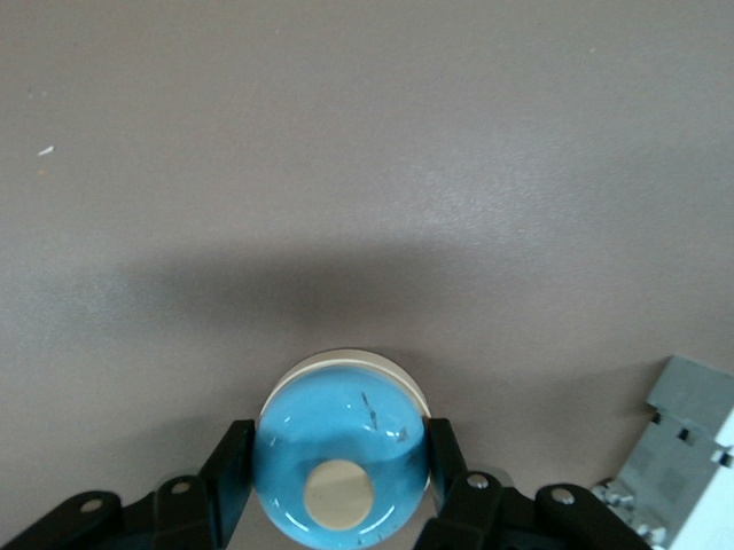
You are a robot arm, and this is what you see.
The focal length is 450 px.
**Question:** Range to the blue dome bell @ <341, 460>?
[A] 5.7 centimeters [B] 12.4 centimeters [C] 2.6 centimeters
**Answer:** [B] 12.4 centimeters

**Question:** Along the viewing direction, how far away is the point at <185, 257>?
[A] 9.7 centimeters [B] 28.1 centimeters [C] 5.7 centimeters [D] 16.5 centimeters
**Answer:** [D] 16.5 centimeters

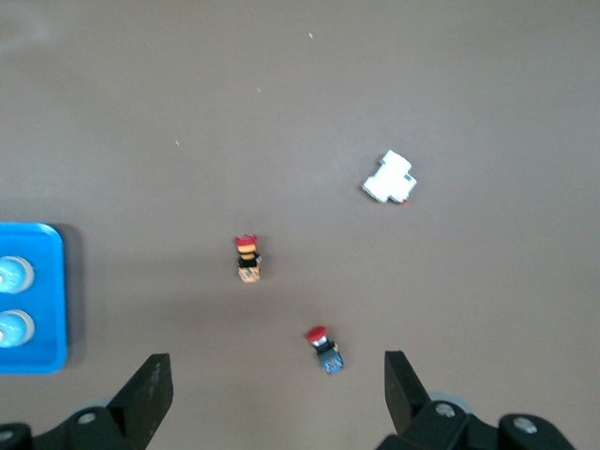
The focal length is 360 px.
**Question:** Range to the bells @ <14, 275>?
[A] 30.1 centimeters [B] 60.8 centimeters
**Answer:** [B] 60.8 centimeters

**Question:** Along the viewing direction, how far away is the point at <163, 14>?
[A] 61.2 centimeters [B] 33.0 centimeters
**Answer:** [A] 61.2 centimeters

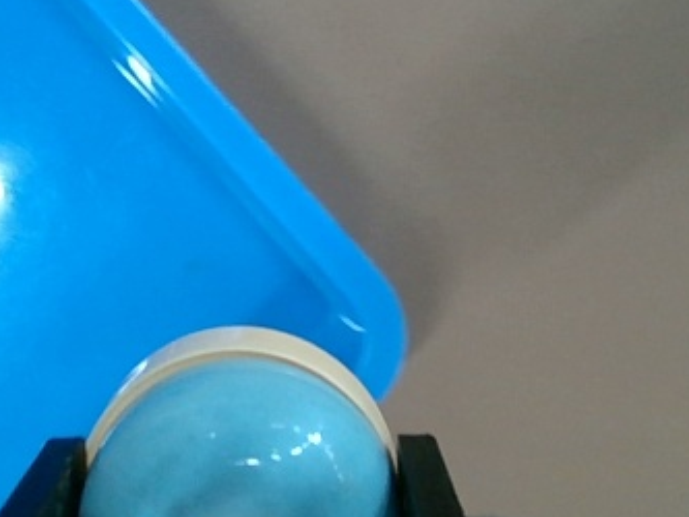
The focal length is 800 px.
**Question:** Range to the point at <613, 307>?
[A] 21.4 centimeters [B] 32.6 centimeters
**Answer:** [B] 32.6 centimeters

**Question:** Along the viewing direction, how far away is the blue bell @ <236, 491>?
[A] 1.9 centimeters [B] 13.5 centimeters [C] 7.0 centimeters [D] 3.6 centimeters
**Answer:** [B] 13.5 centimeters

